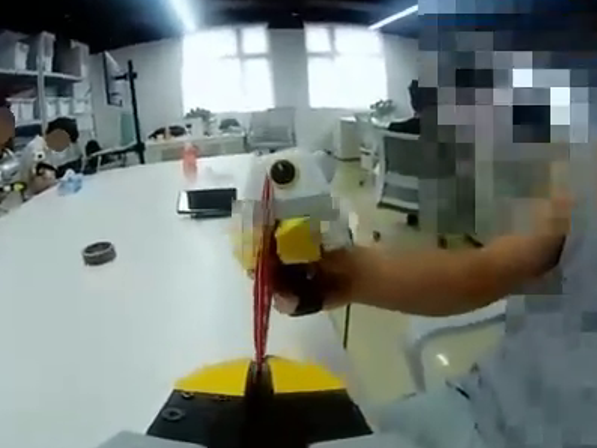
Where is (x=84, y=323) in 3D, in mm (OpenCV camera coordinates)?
(-330, 162, 399)

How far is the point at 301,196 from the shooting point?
0.275 meters

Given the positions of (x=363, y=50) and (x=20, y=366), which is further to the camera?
(x=363, y=50)

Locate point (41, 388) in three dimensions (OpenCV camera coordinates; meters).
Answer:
(-0.318, 0.217, 0.263)

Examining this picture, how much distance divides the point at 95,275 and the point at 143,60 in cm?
480.9

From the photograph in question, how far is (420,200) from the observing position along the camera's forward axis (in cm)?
191.6

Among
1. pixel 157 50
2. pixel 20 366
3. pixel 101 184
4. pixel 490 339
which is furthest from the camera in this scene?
pixel 157 50

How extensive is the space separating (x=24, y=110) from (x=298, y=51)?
3.846m

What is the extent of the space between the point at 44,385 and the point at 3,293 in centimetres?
33.9

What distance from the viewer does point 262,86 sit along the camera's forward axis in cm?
446.1

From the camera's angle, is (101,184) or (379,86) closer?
(101,184)

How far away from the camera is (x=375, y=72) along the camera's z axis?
4.570 metres

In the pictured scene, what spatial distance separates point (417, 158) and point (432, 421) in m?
1.640

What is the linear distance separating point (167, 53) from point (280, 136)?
225.0cm

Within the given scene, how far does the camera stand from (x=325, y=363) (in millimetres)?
359

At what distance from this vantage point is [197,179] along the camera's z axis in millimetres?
1267

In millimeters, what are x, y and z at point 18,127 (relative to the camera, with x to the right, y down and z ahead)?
(-2707, -935, 2092)

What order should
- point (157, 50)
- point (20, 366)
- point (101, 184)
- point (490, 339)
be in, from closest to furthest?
point (20, 366) < point (490, 339) < point (101, 184) < point (157, 50)

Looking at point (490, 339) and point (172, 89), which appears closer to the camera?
point (490, 339)

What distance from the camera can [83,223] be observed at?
0.825m

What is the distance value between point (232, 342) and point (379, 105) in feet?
15.170

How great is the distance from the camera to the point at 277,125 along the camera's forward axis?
4183 millimetres

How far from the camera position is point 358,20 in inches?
168.05
